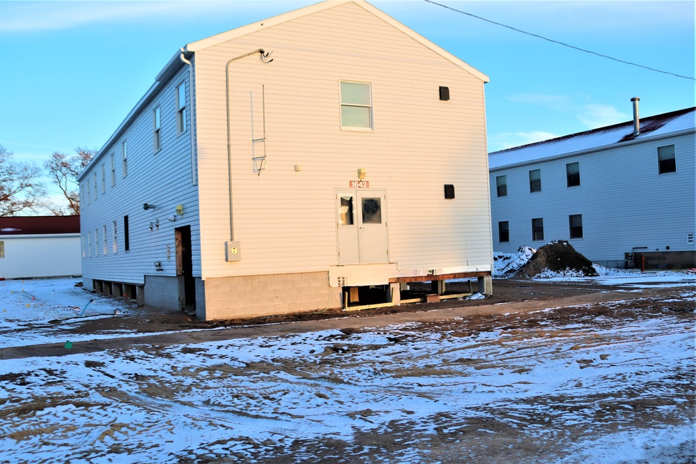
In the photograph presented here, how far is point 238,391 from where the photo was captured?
6613mm

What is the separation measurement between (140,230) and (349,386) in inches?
525

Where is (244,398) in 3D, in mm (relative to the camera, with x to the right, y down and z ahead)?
(-1087, 1748, 6312)

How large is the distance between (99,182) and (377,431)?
922 inches

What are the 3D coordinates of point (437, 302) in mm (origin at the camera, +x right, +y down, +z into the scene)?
(2318, 1838, 15664)

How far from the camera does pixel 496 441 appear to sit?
15.5 feet

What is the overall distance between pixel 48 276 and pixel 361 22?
34.6 m

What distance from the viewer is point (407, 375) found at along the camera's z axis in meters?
7.21

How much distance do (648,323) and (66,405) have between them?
929 cm

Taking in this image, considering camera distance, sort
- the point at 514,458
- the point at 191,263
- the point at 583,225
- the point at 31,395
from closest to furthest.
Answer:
the point at 514,458
the point at 31,395
the point at 191,263
the point at 583,225

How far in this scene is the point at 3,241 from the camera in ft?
132

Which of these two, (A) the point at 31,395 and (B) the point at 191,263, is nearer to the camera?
(A) the point at 31,395

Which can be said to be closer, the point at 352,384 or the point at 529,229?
the point at 352,384

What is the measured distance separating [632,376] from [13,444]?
6187 mm

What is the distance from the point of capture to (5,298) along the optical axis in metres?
21.5

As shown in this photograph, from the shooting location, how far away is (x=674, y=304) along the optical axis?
13.3 metres

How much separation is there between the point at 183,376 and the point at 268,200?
6.80m

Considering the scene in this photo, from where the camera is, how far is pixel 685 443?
179 inches

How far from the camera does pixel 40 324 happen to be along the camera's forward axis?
13484 mm

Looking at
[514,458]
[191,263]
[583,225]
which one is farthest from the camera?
[583,225]

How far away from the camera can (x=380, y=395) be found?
6.33 metres

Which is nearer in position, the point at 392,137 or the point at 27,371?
the point at 27,371

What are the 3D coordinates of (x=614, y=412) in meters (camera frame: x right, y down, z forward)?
(2.38, 1.62, 5.39)
